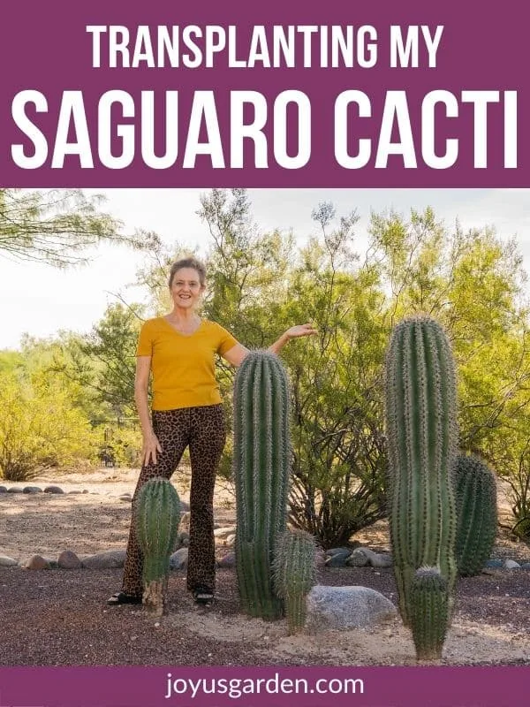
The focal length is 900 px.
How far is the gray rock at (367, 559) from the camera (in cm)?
723.0
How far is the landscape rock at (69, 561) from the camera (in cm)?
728.1
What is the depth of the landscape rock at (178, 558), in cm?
723.0
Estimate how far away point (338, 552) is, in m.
7.520
